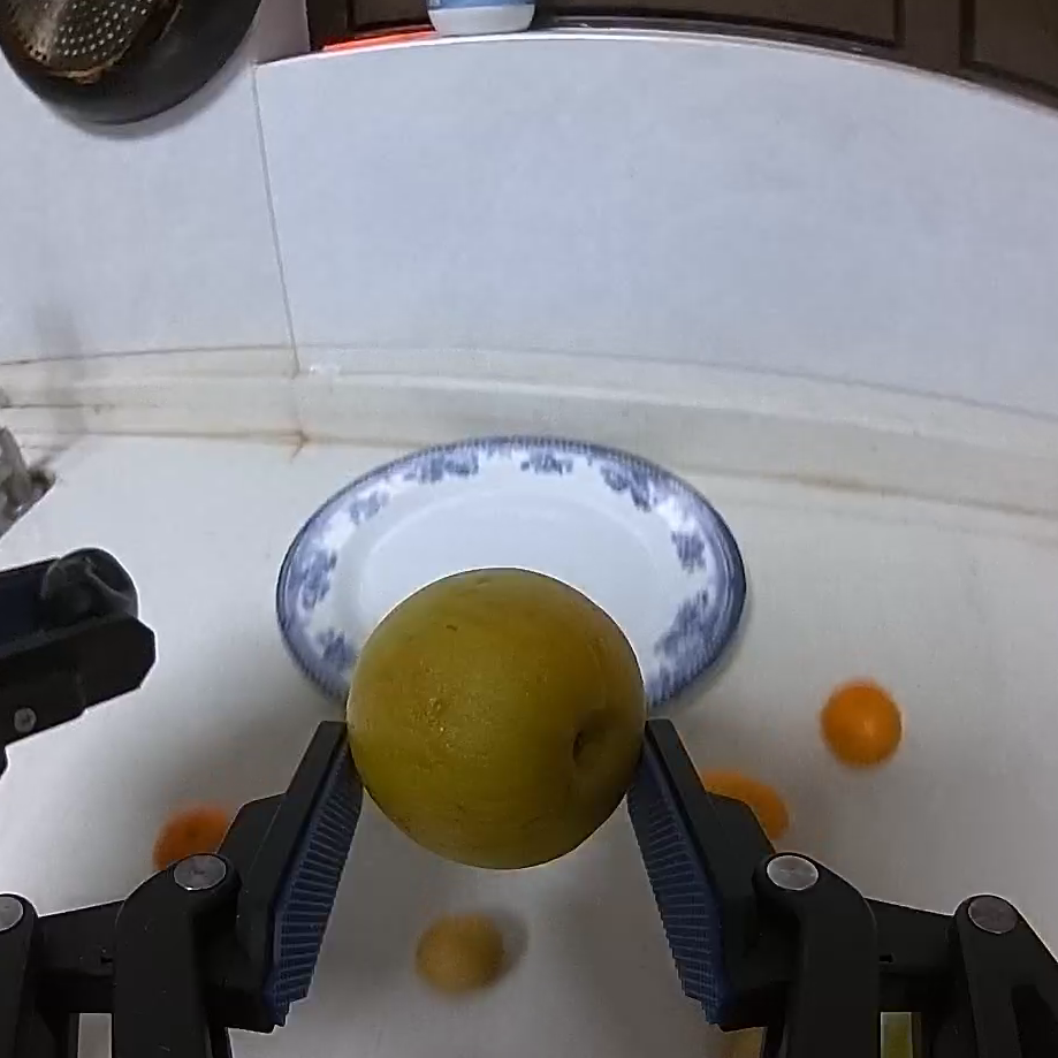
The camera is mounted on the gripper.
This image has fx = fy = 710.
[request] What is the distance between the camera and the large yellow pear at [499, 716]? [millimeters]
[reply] 93 mm.
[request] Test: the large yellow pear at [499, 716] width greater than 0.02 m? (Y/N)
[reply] Y.
